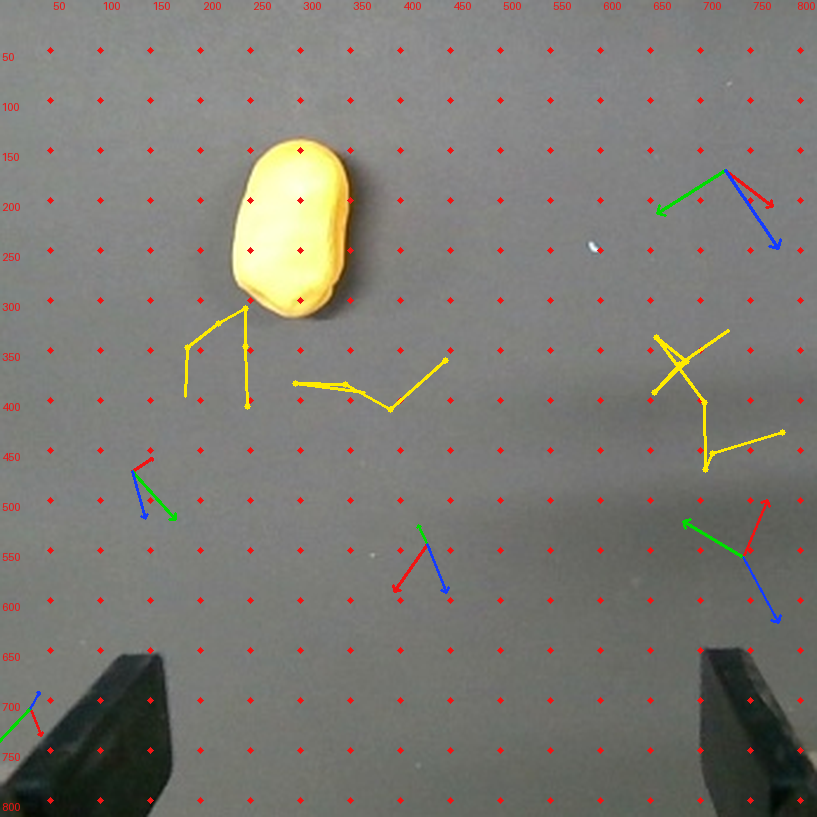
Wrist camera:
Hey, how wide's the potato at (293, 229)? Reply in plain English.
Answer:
I'd put it at 2.2 inches.
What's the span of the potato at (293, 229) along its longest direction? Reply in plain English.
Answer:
It measures roughly 3.6 inches.
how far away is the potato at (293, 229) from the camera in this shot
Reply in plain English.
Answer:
It's roughly 18.5 inches from the lens.
